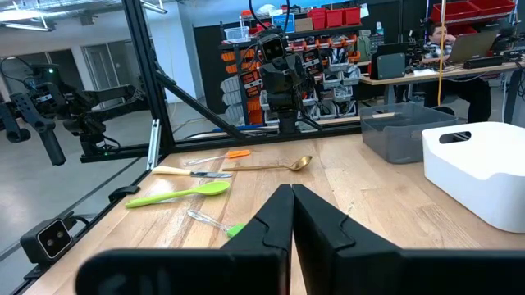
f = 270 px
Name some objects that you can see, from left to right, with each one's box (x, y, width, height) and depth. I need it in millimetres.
- green spoon: [126, 181, 105, 27], 511 mm
- butter knife: [152, 166, 80, 12], 651 mm
- orange handled utensil: [184, 150, 67, 16], 701 mm
- clear green utensil: [187, 210, 58, 28], 390 mm
- gold spoon: [222, 156, 91, 15], 562 mm
- white plastic bin: [224, 26, 26, 17], 2728 mm
- red storage bin: [308, 8, 18, 22], 2154 mm
- red storage bin: [326, 9, 19, 19], 2131 mm
- red storage bin: [344, 7, 17, 18], 2121 mm
- orange storage bin: [349, 51, 12, 12], 2225 mm
- gray plastic bin: [360, 103, 98, 61], 513 mm
- white plastic bin: [422, 122, 103, 111], 332 mm
- laptop: [448, 30, 50, 33], 2402 mm
- red storage bin: [448, 25, 30, 11], 3911 mm

